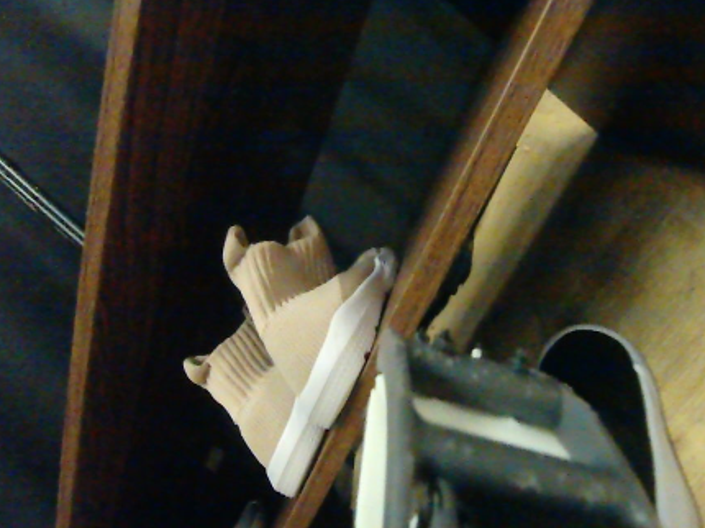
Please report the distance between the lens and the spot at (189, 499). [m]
I'd say 0.417 m.
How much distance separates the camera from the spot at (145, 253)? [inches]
About 8.9 in.
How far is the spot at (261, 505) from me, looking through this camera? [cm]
I'd estimate 39.9 cm.
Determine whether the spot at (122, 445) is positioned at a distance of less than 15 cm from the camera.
No.
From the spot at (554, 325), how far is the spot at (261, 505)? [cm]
I'd say 27.7 cm.
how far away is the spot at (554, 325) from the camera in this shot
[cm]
Roughly 29.0 cm.
